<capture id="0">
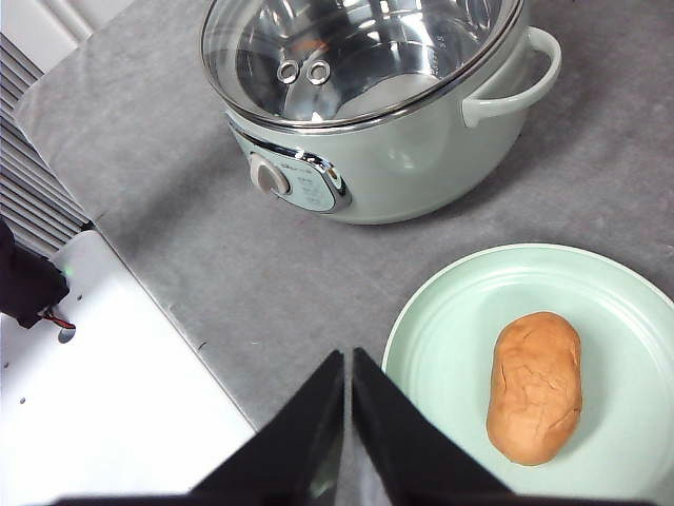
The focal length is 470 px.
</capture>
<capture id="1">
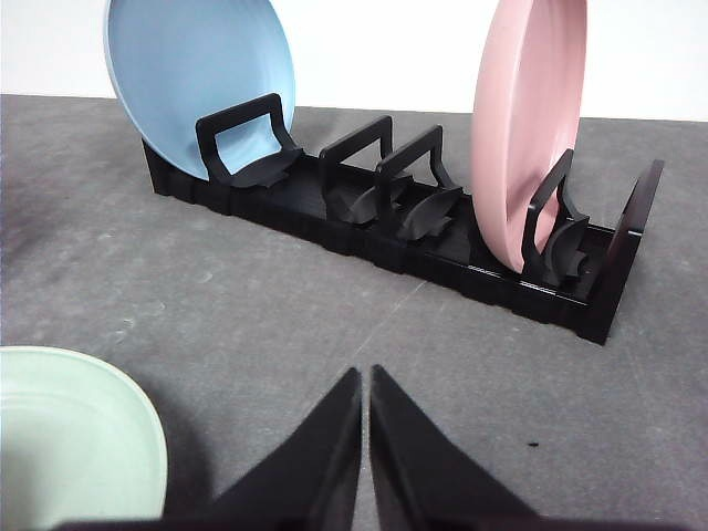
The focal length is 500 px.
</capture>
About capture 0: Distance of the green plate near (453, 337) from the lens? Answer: 34.9 cm
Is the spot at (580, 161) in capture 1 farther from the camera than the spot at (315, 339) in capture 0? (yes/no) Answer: yes
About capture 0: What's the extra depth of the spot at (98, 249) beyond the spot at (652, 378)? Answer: 20.6 cm
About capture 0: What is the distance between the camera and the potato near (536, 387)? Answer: 27.4 cm
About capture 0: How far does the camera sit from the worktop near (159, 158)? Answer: 54.9 cm
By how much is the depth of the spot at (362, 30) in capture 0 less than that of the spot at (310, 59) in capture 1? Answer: 22.4 cm
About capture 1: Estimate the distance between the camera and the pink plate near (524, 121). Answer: 36.2 cm
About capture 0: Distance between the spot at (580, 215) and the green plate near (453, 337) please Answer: 14.0 cm
